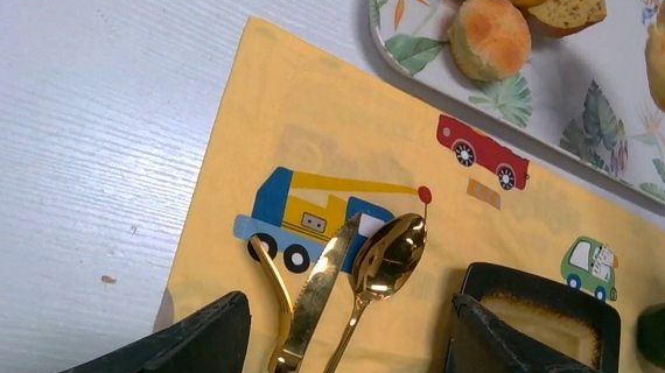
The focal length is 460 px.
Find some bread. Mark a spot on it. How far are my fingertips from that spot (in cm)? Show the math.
Where the fingertips would meet: at (348, 304), depth ≈ 14.9 cm
Bread: at (488, 33), depth ≈ 33.3 cm
Ahead = object depth - fingertip depth = 33.3 - 14.9 = 18.4 cm
Right of the fingertips ≈ 9.6 cm
Down from the fingertips ≈ -17.8 cm
Straight-line distance = sqrt(ahead^2 + right^2 + down^2) = sqrt(18.4^2 + 9.6^2 + (-17.8)^2) = 27.3 cm
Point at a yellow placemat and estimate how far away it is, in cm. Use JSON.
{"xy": [307, 125], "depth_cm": 30.0}
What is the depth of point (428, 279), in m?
0.342
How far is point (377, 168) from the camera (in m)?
0.325
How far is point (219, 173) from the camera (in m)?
0.271
